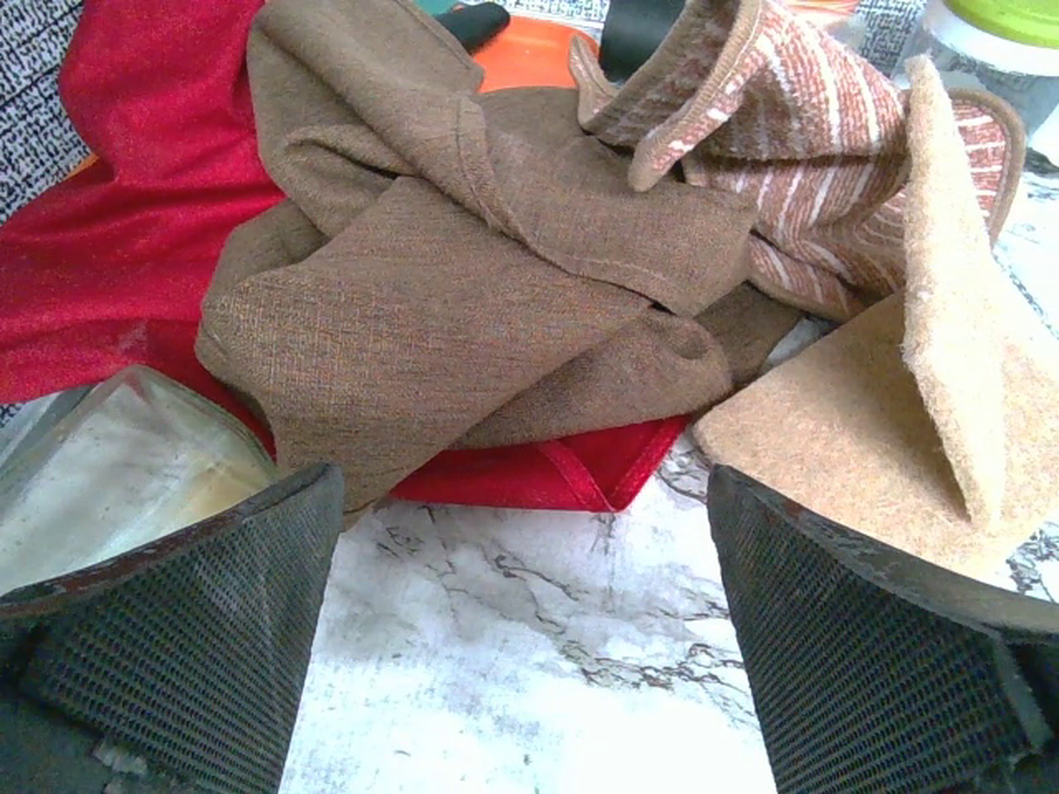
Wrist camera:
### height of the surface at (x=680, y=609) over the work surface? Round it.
0cm

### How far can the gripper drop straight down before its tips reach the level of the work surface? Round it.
8cm

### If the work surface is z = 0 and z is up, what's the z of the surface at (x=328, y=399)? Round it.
7cm

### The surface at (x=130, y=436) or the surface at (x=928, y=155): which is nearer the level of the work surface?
the surface at (x=130, y=436)

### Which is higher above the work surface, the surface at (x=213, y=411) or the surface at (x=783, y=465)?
the surface at (x=213, y=411)

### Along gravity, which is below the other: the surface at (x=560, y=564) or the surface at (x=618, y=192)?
the surface at (x=560, y=564)

